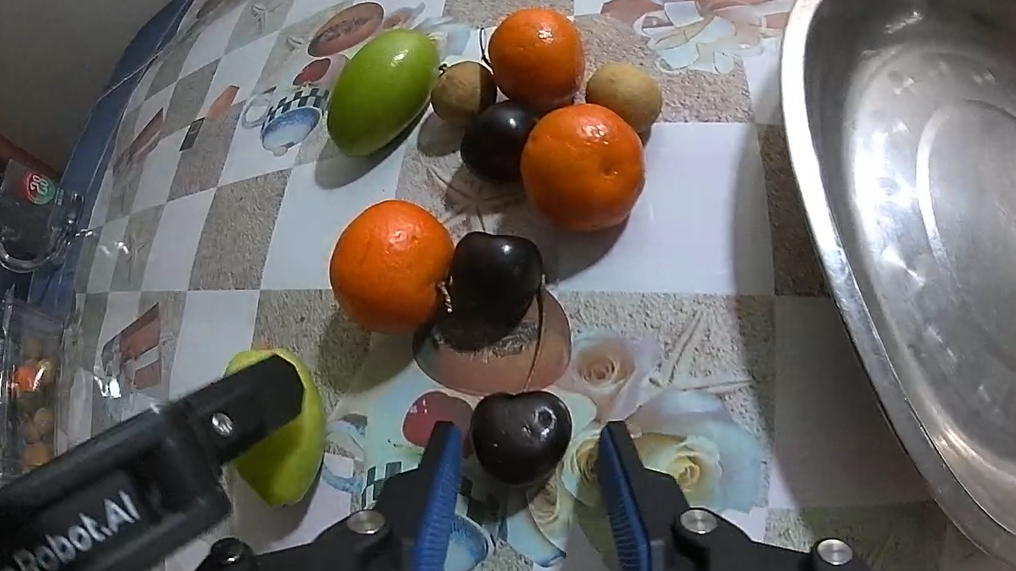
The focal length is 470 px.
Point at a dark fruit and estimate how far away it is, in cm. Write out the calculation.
Pixel: (520, 436)
Edges: (518, 394), (524, 486)
Apparent span = √((524 − 518)² + (486 − 394)²) = 92 px
Physical span ≈ 2.5 cm
Depth = focal length × physical span / apparent span = 470 × 2.5 / 92 = 12.8 cm
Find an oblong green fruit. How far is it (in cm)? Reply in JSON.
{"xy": [385, 82], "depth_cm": 15.1}
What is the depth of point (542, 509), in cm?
12.8
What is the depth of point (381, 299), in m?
0.125
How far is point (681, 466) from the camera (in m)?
0.120
